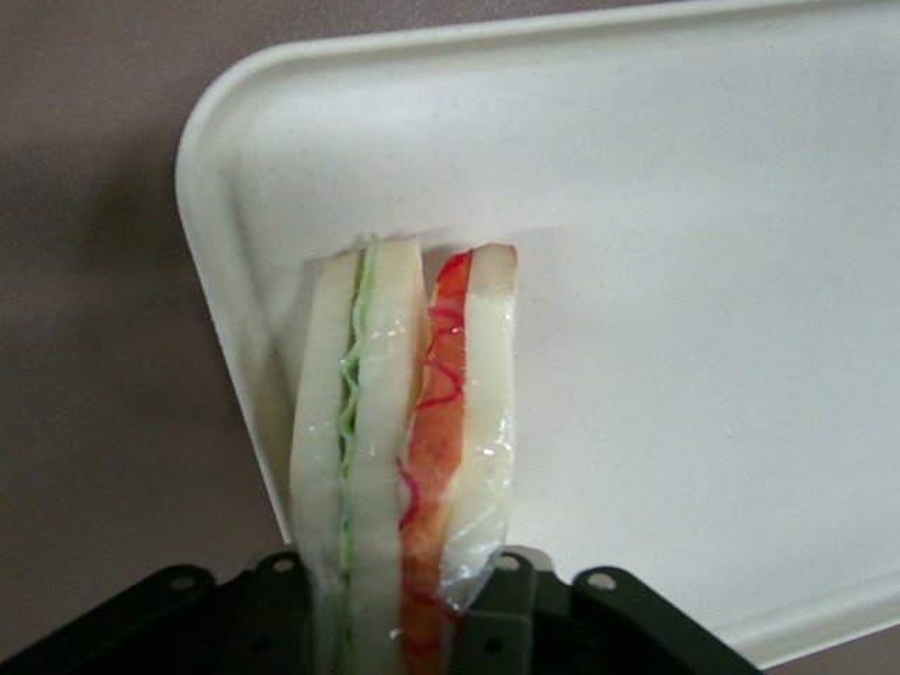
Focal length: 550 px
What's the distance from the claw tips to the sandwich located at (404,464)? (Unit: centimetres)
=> around 6.6 centimetres
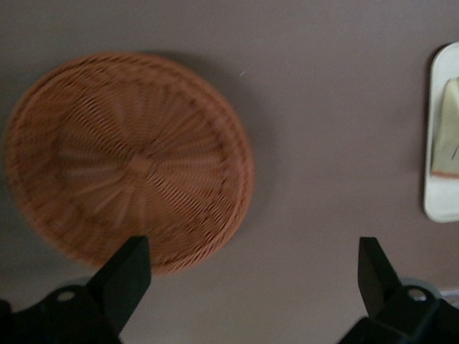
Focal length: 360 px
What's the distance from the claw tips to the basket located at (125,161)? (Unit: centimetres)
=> around 35.8 centimetres
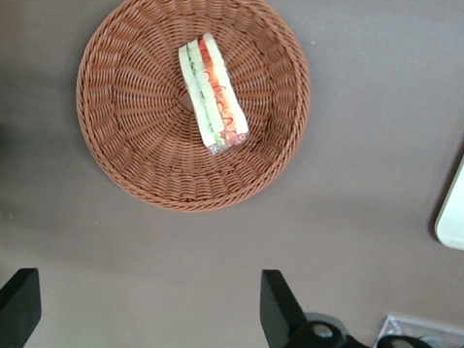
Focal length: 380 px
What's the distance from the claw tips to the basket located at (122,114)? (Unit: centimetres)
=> around 38.4 centimetres
